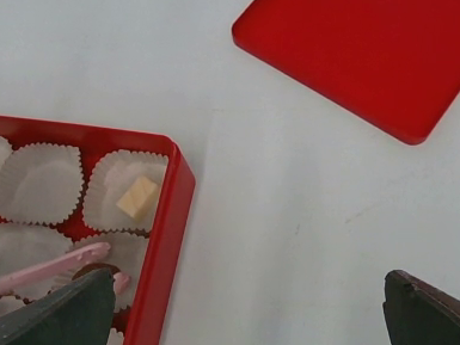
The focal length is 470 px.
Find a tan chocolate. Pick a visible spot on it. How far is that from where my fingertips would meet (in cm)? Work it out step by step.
Where the fingertips would meet: pixel (246, 279), depth ≈ 14.9 cm
Tan chocolate: pixel (139, 195), depth ≈ 37.1 cm
Ahead = object depth − fingertip depth = 37.1 − 14.9 = 22.2 cm
Right of the fingertips ≈ -8.7 cm
Down from the fingertips ≈ -4.2 cm
Distance = √(ahead² + right² + down²) = √(22.2² + (-8.7)² + (-4.2)²) = 24.2 cm
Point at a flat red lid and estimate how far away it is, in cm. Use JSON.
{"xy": [400, 20], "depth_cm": 41.1}
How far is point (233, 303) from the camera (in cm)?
35.5
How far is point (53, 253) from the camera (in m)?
0.37
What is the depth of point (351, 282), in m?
0.35
